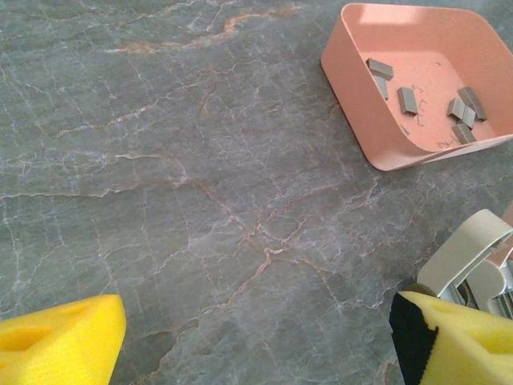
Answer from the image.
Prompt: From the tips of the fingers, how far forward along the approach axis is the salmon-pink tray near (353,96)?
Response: About 0.174 meters

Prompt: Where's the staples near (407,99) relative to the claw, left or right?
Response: Right

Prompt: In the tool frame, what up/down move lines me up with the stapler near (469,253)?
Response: Down 0.027 meters

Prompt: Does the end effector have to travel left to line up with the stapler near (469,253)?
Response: No

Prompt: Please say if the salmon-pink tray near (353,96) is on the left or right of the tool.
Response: Right

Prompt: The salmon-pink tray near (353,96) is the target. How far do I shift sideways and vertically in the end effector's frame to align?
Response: Right 0.071 meters, then up 0.035 meters

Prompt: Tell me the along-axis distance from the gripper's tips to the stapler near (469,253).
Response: About 0.066 meters

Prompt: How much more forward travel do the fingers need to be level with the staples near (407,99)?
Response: About 0.215 meters

